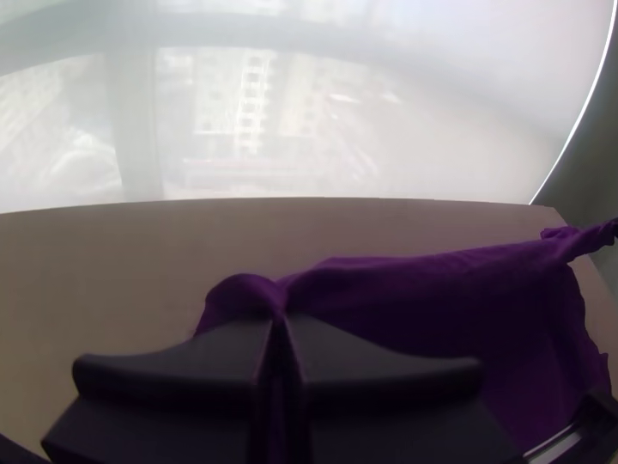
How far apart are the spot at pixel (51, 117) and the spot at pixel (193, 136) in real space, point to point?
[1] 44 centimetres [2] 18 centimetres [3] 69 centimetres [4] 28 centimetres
4
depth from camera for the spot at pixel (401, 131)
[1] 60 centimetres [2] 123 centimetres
1
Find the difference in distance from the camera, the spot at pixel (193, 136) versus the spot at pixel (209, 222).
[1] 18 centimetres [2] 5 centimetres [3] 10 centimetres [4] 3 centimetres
1
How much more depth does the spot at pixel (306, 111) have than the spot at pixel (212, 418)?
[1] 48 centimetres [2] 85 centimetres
1
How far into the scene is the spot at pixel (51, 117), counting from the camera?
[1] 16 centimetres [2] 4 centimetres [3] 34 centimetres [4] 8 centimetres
3
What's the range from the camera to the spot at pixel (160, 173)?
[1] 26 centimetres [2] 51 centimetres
2
